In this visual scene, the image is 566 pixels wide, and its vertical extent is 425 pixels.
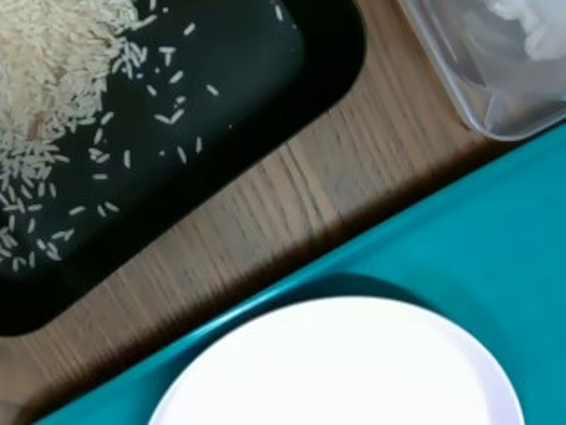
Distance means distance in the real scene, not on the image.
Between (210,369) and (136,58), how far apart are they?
0.143 metres

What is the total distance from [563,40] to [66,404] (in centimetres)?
23.8

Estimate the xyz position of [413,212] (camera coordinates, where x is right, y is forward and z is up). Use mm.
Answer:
(56, 274, 0)

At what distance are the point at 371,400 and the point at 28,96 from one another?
0.213 meters

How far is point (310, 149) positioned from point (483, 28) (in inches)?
3.24

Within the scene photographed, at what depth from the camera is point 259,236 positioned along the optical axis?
26.9 centimetres

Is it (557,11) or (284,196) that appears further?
(284,196)

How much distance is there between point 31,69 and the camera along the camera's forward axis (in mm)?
226

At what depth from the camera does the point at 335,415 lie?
0.292 meters

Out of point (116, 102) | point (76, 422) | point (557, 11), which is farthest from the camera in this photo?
point (76, 422)

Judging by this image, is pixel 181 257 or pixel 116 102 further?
pixel 181 257

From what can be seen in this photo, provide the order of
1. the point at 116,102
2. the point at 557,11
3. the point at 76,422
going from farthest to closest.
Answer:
the point at 76,422 > the point at 116,102 > the point at 557,11

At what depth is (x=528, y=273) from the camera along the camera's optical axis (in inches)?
11.95

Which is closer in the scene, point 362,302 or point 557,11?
point 557,11

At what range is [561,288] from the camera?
30.9 cm

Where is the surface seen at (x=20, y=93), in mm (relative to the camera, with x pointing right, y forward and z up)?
(-106, 226, 49)

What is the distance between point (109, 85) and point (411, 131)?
13.4 centimetres

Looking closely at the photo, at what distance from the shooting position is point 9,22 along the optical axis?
0.719 feet

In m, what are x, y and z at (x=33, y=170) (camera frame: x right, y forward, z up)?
(-0.105, 0.235, 0.018)

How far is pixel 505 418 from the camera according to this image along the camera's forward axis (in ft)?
1.010

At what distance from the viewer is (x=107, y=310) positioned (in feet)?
0.845

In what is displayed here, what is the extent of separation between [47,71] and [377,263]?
16.8 centimetres

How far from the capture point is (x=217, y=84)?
0.818 feet
